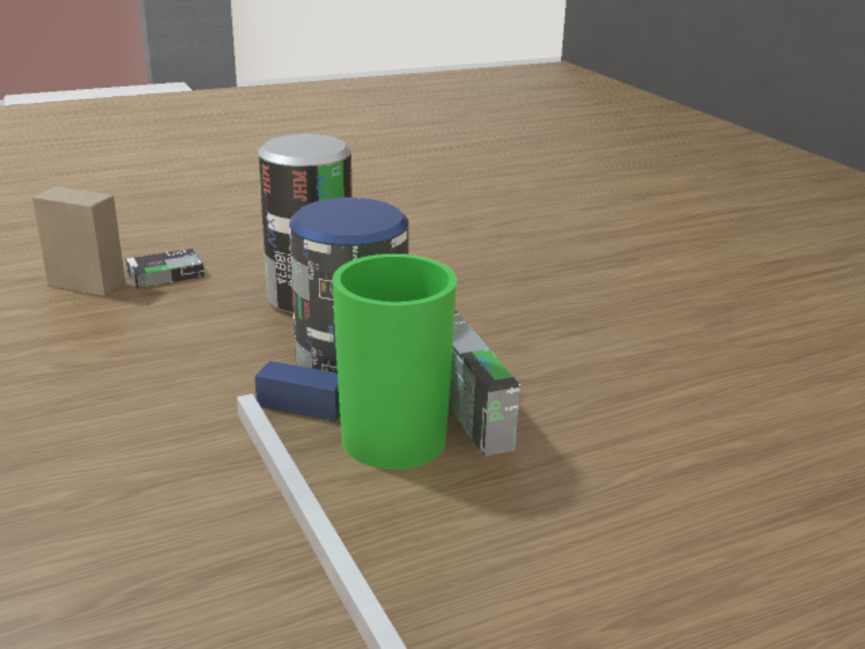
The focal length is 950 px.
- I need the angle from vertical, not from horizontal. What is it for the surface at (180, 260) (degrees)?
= 88
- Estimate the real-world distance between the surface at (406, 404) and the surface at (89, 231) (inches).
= 12.8
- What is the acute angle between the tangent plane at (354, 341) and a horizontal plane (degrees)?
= 89
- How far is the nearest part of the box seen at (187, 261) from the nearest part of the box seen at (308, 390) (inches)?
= 7.5
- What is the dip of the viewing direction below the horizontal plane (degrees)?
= 27
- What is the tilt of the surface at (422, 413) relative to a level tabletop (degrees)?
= 88
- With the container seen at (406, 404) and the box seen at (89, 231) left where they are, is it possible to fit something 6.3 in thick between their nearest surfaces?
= Yes.
